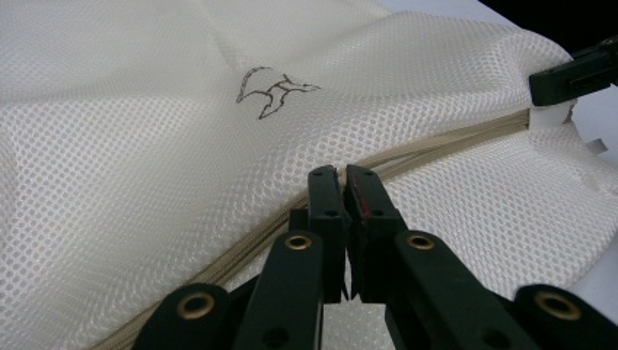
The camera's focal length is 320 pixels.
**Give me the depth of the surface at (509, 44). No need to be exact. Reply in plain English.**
The camera is 22 centimeters from the surface at (509, 44).

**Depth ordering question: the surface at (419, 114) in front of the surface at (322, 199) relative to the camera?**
No.

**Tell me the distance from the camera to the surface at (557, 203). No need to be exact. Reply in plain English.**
The camera is 18 centimeters from the surface at (557, 203).

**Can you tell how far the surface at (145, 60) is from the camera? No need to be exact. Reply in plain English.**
I'd say 26 centimeters.

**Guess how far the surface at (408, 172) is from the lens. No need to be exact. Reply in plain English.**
Depth: 16 centimeters.

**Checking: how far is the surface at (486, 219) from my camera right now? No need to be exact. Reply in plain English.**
It's 16 centimeters away.

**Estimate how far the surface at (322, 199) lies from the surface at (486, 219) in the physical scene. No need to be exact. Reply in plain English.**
Looks like 12 centimeters.

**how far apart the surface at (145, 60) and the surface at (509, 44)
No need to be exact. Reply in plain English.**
That's roughly 28 centimeters.

